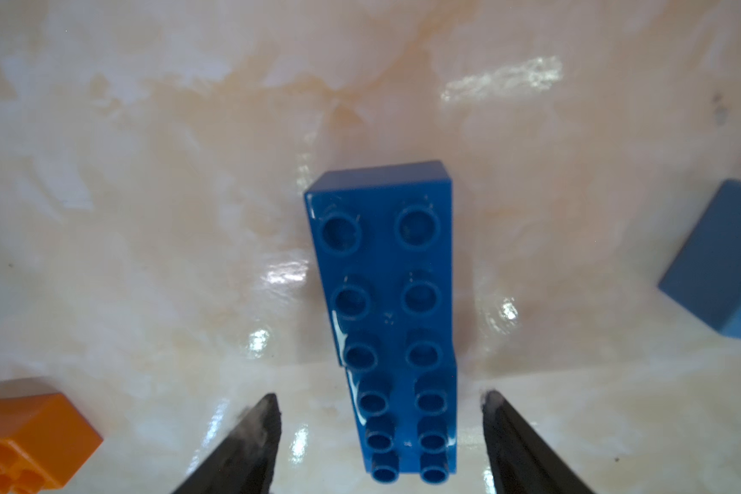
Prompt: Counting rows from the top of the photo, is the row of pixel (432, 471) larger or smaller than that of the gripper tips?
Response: Larger

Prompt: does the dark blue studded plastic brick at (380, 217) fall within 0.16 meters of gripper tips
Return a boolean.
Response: True

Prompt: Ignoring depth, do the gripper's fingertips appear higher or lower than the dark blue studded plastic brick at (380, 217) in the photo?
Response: Lower

